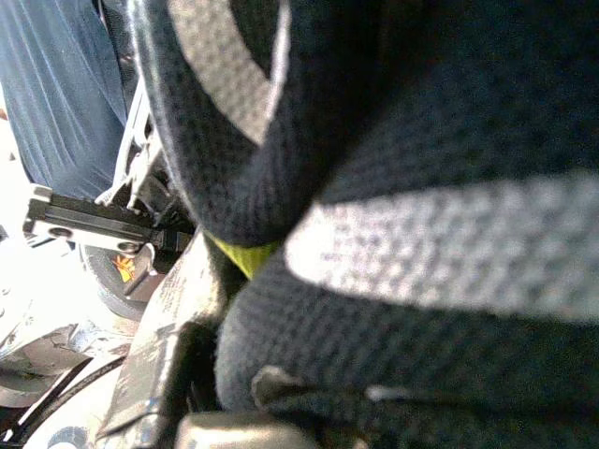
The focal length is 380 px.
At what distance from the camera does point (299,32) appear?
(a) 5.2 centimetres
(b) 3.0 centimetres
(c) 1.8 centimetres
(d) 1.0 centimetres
a

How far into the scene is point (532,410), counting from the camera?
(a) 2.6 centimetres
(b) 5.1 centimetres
b

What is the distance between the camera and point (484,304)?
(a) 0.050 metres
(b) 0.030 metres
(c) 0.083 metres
a

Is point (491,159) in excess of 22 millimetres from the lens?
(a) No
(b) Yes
b

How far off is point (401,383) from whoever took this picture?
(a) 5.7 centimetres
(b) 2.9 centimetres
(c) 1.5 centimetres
a

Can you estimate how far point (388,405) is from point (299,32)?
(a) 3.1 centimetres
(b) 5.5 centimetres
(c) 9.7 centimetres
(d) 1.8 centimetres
b

